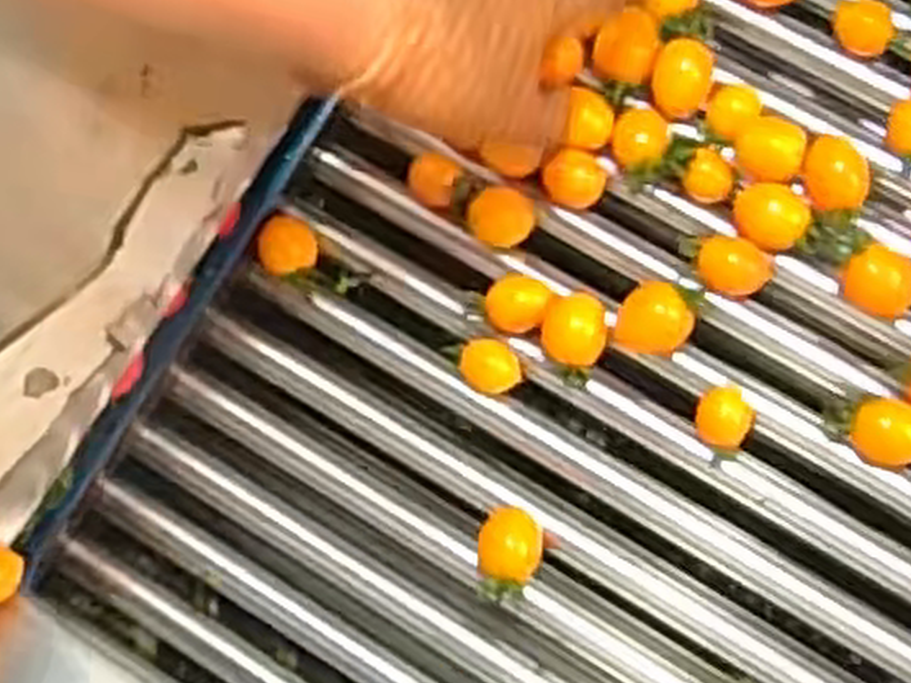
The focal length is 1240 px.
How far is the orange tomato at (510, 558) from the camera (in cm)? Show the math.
Edges: (510, 505), (510, 597)
Actual size ≈ 4.1 cm
Apparent size = 597 - 505 = 92 px
Distance = focal length * actual size / apparent size = 1240 * 4.1 / 92 = 55.3 cm
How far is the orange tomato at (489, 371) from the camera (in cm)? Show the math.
Edges: (457, 367), (522, 367)
Actual size ≈ 3.0 cm
Apparent size = 522 - 457 = 65 px
Distance = focal length * actual size / apparent size = 1240 * 3.0 / 65 = 57.2 cm
